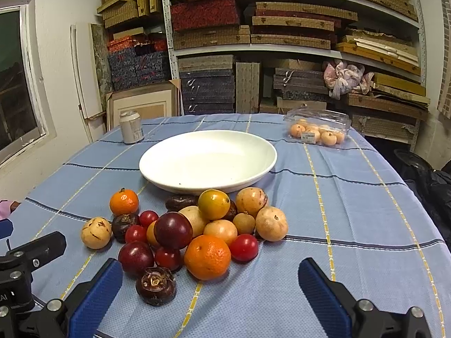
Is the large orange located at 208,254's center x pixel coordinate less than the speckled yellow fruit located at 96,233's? no
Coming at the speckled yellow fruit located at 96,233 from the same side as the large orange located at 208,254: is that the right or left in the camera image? right
